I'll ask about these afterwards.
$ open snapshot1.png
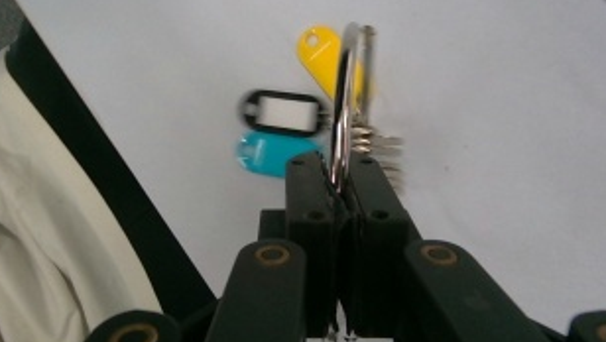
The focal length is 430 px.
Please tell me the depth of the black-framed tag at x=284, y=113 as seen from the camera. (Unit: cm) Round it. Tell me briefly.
Estimated at 22 centimeters.
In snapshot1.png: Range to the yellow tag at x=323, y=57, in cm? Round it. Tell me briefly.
Looks like 21 centimeters.
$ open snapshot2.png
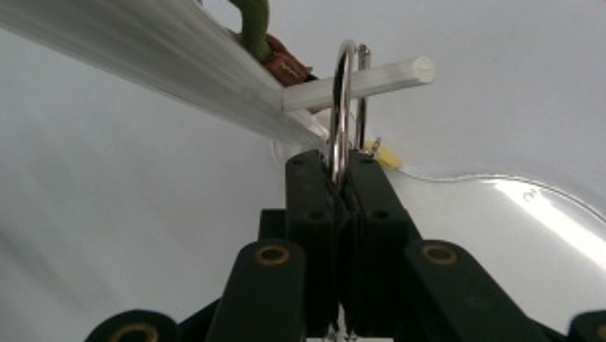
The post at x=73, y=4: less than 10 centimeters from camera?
Yes.
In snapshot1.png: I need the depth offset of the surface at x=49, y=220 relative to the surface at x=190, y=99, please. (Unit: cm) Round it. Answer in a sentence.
The gap is 8 centimeters.
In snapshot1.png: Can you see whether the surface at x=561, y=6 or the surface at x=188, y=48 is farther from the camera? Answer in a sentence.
The surface at x=188, y=48 is more distant.
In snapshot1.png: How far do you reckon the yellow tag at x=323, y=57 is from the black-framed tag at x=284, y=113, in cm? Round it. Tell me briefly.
Close to 3 centimeters.
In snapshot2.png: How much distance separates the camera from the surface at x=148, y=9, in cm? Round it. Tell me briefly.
Approximately 6 centimeters.
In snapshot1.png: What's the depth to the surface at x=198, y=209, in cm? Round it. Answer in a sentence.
It's about 24 centimeters away.
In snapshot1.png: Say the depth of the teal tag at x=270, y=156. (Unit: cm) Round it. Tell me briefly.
Somewhere near 22 centimeters.
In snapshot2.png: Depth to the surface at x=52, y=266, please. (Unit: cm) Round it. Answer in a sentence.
I'd say 31 centimeters.
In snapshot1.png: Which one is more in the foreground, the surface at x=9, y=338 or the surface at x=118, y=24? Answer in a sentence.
The surface at x=118, y=24 is nearer the lens.
